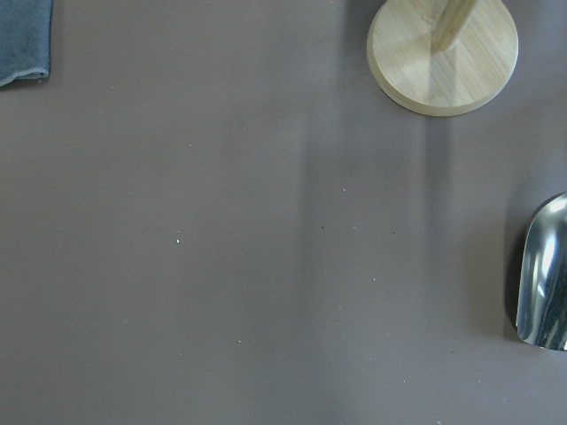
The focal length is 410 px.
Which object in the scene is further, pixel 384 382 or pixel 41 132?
pixel 41 132

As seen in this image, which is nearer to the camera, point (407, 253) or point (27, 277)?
point (407, 253)

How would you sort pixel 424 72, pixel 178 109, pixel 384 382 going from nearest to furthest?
pixel 384 382 → pixel 424 72 → pixel 178 109

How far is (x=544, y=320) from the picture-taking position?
14.24 inches

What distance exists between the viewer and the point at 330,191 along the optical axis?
0.412m

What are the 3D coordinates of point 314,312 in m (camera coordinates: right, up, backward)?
(0.029, -0.098, -0.396)

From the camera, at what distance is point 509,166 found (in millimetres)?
398

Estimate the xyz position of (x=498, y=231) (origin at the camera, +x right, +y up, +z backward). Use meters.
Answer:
(0.204, -0.019, -0.390)

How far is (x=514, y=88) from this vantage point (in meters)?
0.409

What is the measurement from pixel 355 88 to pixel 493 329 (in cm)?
26.9

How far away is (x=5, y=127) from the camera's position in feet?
1.492

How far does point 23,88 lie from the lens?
0.460 meters

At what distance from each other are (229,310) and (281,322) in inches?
2.05

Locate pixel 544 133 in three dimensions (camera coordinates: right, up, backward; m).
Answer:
(0.254, 0.076, -0.400)

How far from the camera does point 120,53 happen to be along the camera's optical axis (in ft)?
1.495

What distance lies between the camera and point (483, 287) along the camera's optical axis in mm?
384

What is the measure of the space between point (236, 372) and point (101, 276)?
0.169m

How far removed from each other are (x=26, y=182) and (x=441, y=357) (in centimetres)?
46.1

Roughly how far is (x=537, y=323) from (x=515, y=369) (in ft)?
0.157

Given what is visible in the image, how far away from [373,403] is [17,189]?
0.428 m

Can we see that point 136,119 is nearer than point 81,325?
No

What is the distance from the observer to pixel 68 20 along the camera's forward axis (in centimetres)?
46.8

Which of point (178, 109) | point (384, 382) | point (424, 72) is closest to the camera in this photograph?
point (384, 382)
